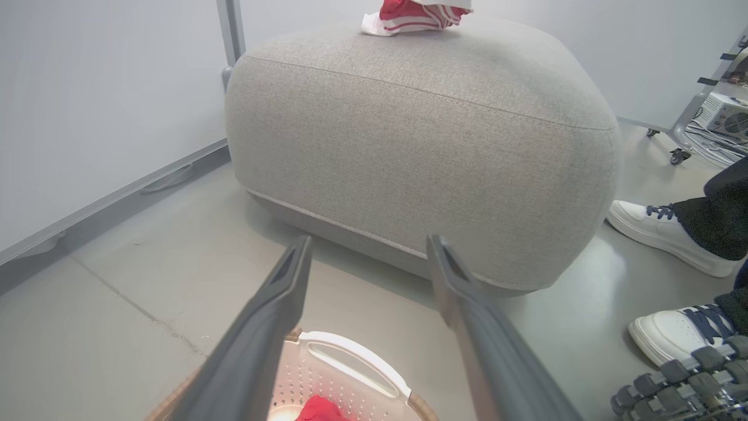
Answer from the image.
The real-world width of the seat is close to 366 mm.
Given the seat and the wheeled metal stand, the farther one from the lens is the wheeled metal stand.
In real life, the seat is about 531 mm long.
